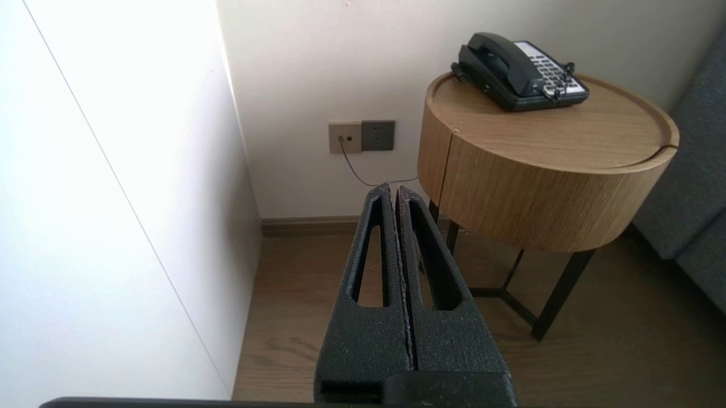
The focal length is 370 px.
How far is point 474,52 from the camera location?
2.271 feet

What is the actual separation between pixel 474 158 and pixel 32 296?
522mm

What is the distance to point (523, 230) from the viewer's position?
0.57 meters

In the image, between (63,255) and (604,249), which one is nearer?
(63,255)

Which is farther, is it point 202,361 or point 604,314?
point 604,314

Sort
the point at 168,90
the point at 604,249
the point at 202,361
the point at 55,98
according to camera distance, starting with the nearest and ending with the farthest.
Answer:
the point at 55,98
the point at 168,90
the point at 202,361
the point at 604,249

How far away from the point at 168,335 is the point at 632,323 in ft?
3.65

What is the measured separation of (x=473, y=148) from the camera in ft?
1.78

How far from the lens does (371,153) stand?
1037mm

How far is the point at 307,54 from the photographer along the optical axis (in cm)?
82.3

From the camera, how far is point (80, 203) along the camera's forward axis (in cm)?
34.3

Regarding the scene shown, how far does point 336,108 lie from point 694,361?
109.3cm

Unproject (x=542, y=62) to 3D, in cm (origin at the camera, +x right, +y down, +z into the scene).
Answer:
(33.3, -27.5, 67.5)

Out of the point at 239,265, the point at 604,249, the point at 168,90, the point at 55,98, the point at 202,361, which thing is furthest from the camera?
the point at 604,249

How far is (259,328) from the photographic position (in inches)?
38.64

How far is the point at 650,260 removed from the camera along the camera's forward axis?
1119 millimetres

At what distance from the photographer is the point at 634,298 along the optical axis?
1031 mm

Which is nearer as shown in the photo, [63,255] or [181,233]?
[63,255]

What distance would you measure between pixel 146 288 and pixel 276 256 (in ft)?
2.25

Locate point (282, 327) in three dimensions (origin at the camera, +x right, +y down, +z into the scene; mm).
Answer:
(-219, 318, 983)

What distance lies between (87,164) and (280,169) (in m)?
0.69

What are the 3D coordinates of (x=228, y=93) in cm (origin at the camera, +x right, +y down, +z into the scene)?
(-31.0, -26.7, 83.5)

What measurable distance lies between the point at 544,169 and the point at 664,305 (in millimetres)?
854
